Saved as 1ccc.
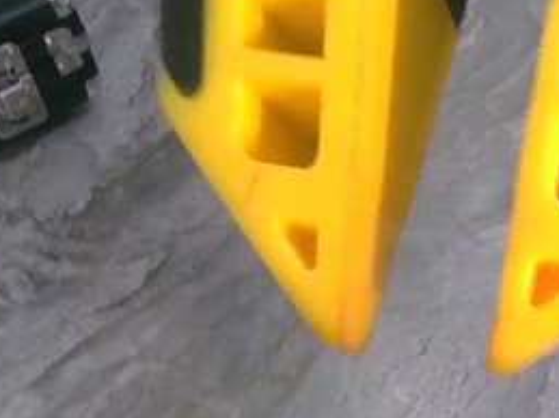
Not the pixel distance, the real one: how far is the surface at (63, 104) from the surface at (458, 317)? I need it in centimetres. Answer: About 24.5 cm
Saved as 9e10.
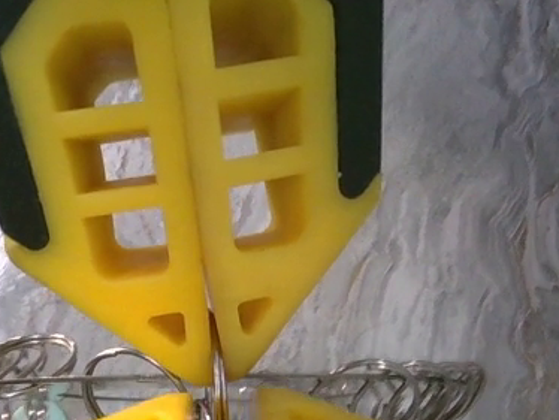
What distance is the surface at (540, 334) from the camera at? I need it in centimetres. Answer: About 26.9 cm
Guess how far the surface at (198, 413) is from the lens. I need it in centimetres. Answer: About 9.1 cm
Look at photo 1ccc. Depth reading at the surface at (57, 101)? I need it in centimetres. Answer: About 45.8 cm
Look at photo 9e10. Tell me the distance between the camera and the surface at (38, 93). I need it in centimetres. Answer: About 6.8 cm
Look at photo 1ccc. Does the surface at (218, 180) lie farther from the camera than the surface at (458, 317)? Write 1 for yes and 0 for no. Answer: 0
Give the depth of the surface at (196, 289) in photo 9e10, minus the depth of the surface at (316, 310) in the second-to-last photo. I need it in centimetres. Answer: -2.3 cm
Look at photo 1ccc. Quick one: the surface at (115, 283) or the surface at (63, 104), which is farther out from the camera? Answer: The surface at (63, 104)
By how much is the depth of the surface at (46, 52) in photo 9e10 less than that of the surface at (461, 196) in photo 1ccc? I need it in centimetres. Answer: 30.7 cm
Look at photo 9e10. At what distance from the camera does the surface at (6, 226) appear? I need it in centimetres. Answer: About 7.3 cm
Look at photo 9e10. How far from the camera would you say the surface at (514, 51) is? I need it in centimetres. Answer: About 32.4 cm
